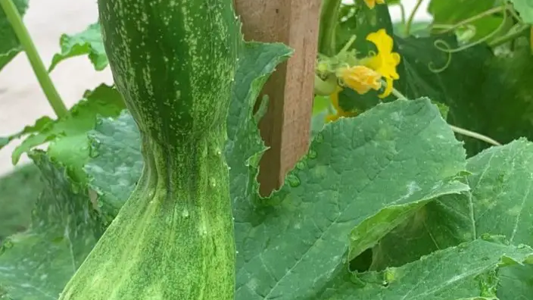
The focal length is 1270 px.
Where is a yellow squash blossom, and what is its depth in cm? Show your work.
Location: (384, 59)
Edges: (378, 30), (390, 93)
Size in pixels = √((390 - 378)² + (93 - 30)²) = 64 px
Physical size ≈ 3.5 cm
Depth = focal length × physical size / size in pixels = 1270 × 3.5 / 64 = 69.5 cm
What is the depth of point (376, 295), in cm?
55.2
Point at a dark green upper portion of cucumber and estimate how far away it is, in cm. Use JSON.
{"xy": [166, 3], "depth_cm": 47.9}
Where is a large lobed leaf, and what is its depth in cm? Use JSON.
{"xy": [59, 134], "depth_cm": 69.9}
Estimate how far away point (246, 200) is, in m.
0.611
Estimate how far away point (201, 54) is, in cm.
49.4
